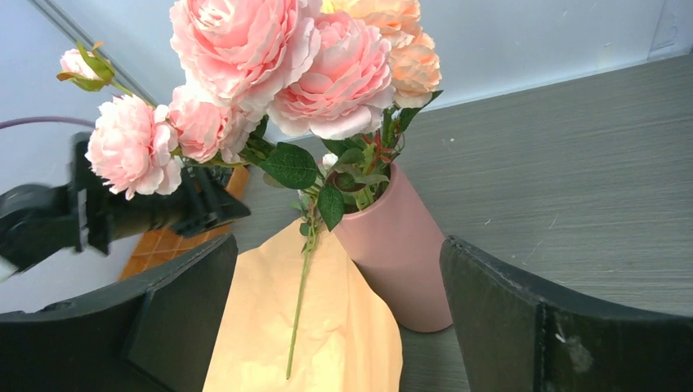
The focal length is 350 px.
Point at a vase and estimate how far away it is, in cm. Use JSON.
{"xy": [391, 237], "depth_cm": 34.4}
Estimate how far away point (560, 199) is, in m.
0.533
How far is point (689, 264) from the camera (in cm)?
41.8
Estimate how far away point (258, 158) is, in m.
0.275
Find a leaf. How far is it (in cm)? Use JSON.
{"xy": [330, 199], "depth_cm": 32.3}
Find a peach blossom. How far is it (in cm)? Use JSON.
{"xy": [333, 104], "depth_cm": 17.9}
